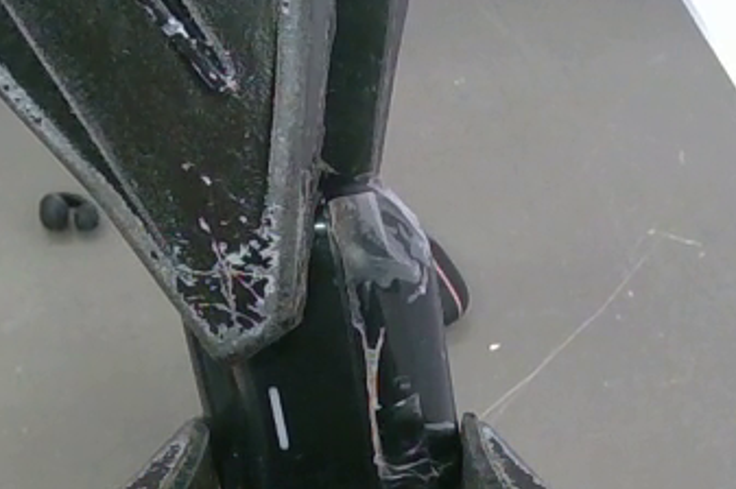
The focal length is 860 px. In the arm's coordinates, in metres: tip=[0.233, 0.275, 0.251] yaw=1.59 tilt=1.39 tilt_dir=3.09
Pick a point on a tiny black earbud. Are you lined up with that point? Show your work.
Tiny black earbud: at (64, 208)
Spot straight below the gripper: (345, 441)
Error right in the image ≈ -0.060 m
Error up in the image ≈ 0.188 m
Image right, in the arm's axes = (cos(yaw), sin(yaw)) = (cos(1.59), sin(1.59)) = (-0.019, 1.000)
Image up, in the arm's axes = (-sin(yaw), cos(yaw)) = (-1.000, -0.019)
Move = error right × image right + error up × image up = -0.060 × (-0.019, 1.000) + 0.188 × (-1.000, -0.019) = (-0.187, -0.064) m
Goal = tip + move = (0.233, 0.275) + (-0.187, -0.064) = (0.046, 0.211) m
Distance to move = √((-0.187)² + (-0.064)²) = 0.198 m
Lined up (within 0.02 m)? 0.198 ≥ 0.02, so no
